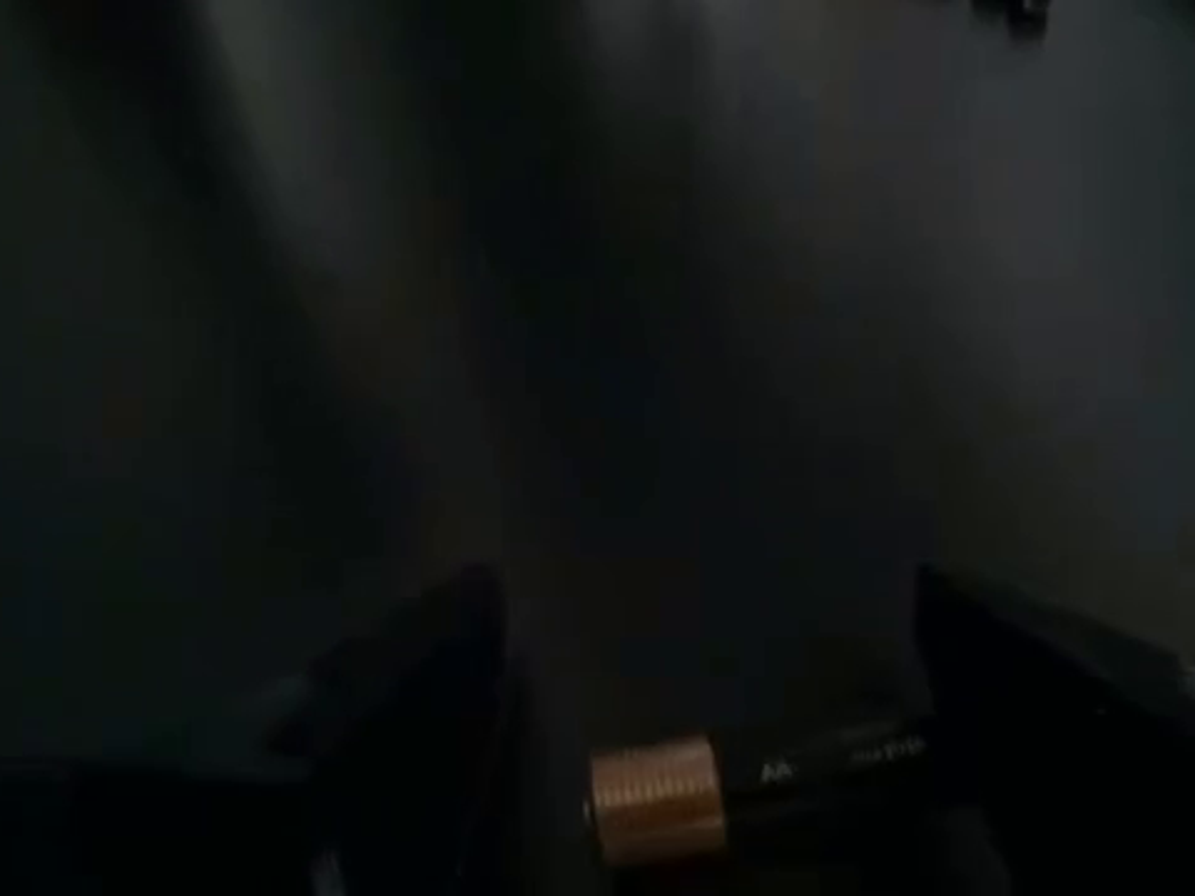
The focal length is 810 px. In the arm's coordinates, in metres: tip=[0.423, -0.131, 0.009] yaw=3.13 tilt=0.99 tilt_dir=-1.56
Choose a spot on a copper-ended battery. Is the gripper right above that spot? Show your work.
Copper-ended battery: pixel (758, 785)
Going straight down, the gripper lands at: (698, 643)
Offset right in the image ≈ 0.006 m
Offset up in the image ≈ -0.023 m
Image right, in the arm's axes = (cos(yaw), sin(yaw)) = (cos(3.13), sin(3.13)) = (-1.000, 0.012)
Image up, in the arm's axes = (-sin(yaw), cos(yaw)) = (-0.012, -1.000)
Move = offset right · image right + offset up · image up = 0.006 · (-1.000, 0.012) + (-0.023) · (-0.012, -1.000) = (-0.006, 0.023) m
Target = tip + move = (0.423, -0.131) + (-0.006, 0.023) = (0.417, -0.108) m
Length of the move = √((-0.006)² + 0.023²) = 0.024 m
Lined up (within 0.02 m)? 0.024 ≥ 0.02, so no
